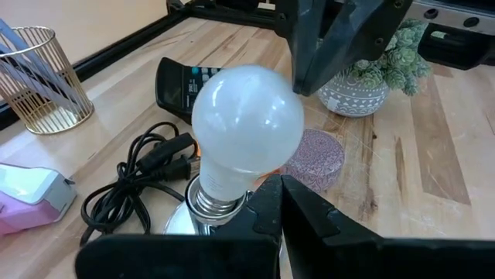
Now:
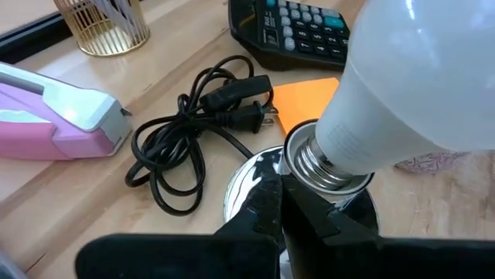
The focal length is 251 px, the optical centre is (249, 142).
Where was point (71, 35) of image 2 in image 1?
[19, 118]
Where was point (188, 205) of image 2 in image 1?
hidden
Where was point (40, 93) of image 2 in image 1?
out of view
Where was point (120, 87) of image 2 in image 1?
[67, 158]
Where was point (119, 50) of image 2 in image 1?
[65, 127]
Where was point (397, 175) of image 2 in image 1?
hidden
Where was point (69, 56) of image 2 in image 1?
[19, 137]
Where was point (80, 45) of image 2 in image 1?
[28, 127]
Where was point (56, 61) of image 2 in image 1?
[5, 144]
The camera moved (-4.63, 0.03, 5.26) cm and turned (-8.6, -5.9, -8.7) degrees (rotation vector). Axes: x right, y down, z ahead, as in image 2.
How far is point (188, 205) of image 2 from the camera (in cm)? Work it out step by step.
Match in image 1: hidden, so can't triangulate
Depth: about 16.9 cm
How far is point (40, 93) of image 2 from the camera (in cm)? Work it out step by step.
Match in image 1: out of view, so can't triangulate
Depth: about 19.1 cm
